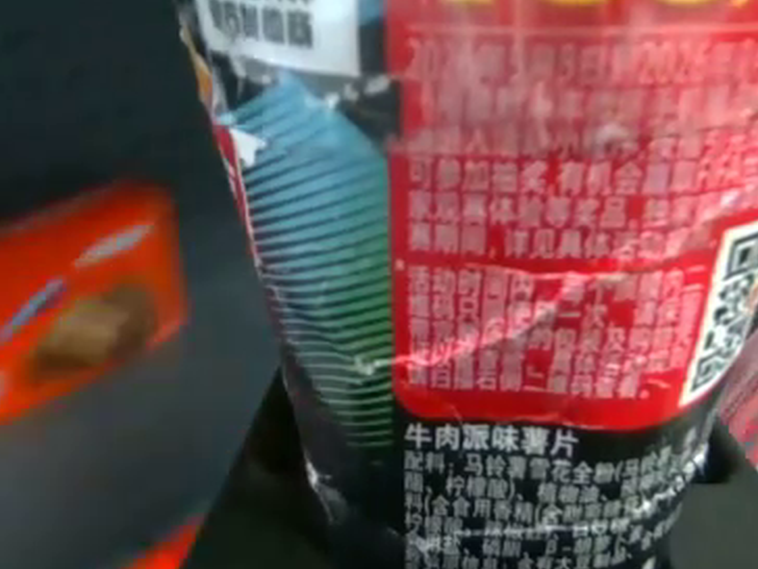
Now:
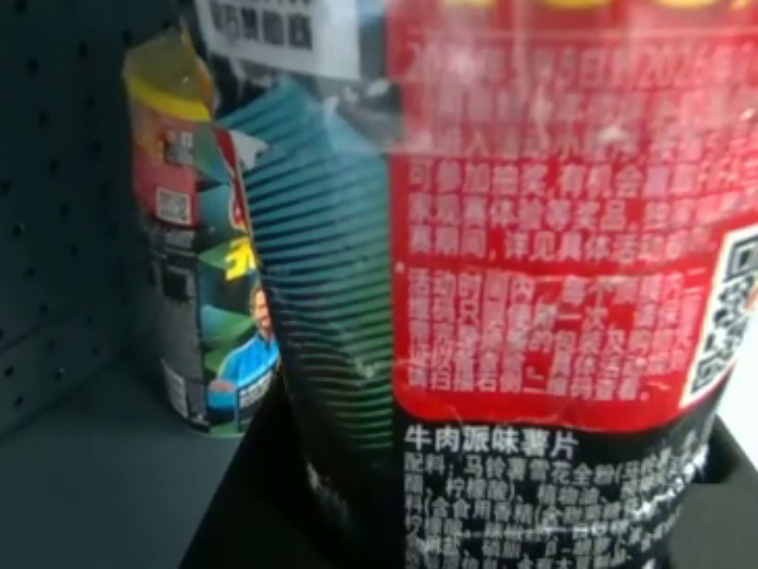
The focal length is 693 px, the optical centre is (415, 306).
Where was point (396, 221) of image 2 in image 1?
on the gripper
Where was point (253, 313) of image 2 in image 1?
hidden
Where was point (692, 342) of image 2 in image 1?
on the gripper
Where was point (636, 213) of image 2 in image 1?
on the gripper
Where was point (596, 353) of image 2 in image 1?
on the gripper
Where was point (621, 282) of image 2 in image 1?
on the gripper
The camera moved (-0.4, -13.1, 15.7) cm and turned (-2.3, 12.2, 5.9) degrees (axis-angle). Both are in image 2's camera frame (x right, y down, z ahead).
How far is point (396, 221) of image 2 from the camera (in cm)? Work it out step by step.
In image 1: it moves with the camera, so can't triangulate
Depth by eye ~ 5.1 cm
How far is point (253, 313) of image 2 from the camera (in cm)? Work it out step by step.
In image 1: hidden, so can't triangulate
Depth by eye ~ 33.3 cm
